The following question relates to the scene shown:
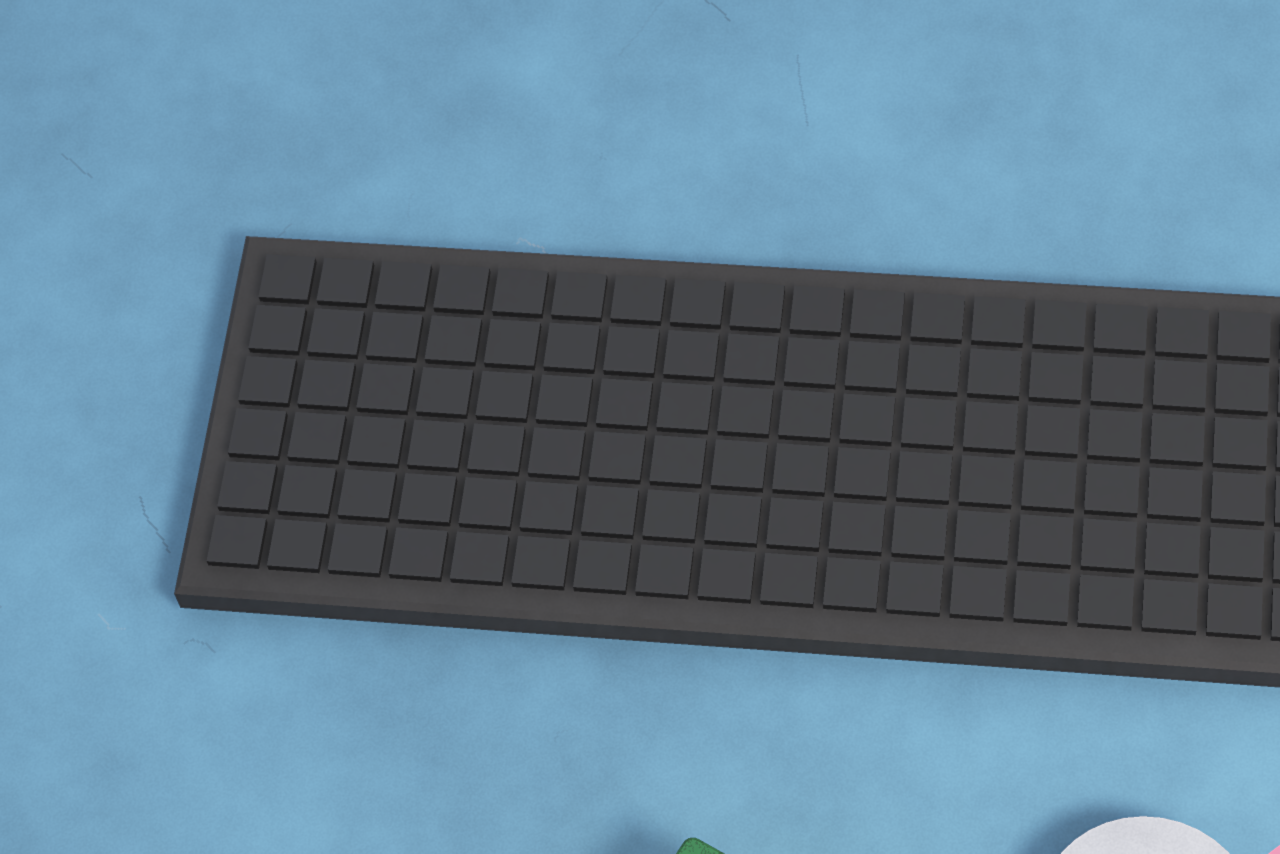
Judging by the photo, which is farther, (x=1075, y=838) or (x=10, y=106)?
(x=10, y=106)

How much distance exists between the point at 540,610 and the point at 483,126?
0.189 metres

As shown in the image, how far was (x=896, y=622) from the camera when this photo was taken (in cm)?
101.1

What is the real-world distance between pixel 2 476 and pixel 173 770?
0.121 m

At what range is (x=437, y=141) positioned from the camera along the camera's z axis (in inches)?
44.27

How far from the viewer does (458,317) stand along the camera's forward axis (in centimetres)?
107.1

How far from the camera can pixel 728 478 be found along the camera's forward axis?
3.397 ft

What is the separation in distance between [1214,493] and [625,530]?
0.179 metres

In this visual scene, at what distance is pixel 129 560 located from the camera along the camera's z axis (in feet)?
3.467

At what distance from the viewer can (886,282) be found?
1.069 meters

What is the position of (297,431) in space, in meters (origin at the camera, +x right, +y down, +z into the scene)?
(-0.107, 0.001, 1.055)

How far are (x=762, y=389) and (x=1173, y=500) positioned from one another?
0.131m

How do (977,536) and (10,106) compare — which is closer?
(977,536)

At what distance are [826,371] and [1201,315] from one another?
11.8 cm

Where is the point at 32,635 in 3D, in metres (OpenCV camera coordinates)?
(-0.189, 0.065, 1.047)

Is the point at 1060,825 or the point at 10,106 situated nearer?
the point at 1060,825

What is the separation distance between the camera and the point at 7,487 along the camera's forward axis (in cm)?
107.3

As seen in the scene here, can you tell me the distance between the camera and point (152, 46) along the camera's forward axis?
3.781 feet

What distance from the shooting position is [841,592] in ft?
3.326

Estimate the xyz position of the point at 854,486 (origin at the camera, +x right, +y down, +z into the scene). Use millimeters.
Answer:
(66, 18, 1031)

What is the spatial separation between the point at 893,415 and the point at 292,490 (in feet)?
0.616
